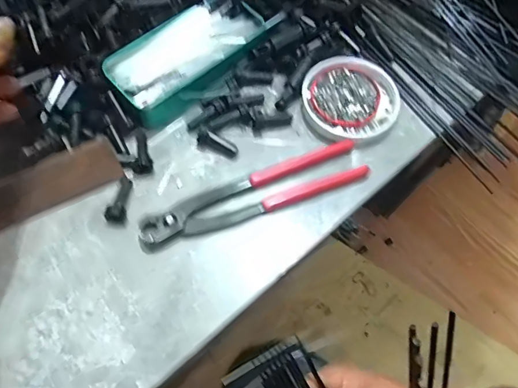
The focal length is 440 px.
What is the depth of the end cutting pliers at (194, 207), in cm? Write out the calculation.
Opposite edges: (142, 247), (364, 164)
True size parallel to the image plane ≈ 20.1 cm
Size in pixels = √((364 − 142)² + (247 − 164)²) = 237 px
Distance from the camera = focal length × true size / size in pixels = 440 × 20.1 / 237 = 37.3 cm
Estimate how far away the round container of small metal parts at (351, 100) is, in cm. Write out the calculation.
Opposite edges: (302, 101), (401, 101)
True size parallel to the image plane ≈ 9.4 cm
Size in pixels = 401 − 302 = 99 px
Distance from the camera = focal length × true size / size in pixels = 440 × 9.4 / 99 = 41.8 cm
